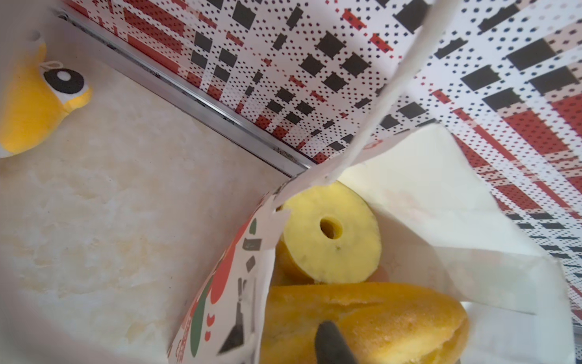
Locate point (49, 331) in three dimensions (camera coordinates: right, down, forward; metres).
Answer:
(-0.231, 0.133, 0.244)

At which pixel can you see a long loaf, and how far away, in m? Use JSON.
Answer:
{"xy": [371, 334], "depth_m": 0.148}

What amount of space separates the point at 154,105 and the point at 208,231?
0.161 meters

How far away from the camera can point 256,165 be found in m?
0.376

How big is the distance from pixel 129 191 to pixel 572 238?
1.959 feet

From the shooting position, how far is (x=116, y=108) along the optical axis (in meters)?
0.307

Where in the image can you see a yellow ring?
(329, 236)

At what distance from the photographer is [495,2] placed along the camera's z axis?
0.176 m

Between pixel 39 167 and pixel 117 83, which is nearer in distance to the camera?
pixel 39 167

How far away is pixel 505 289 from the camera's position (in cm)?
17.4

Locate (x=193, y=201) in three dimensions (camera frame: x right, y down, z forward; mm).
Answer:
(-121, 23, 326)

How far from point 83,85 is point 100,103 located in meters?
0.055

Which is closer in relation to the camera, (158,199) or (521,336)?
(521,336)

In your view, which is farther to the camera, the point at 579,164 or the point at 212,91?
the point at 212,91

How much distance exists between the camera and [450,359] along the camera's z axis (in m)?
0.159

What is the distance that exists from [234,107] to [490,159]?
33.2 cm

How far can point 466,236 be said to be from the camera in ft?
0.582

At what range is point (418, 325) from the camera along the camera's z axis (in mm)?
154

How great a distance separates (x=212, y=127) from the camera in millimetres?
363
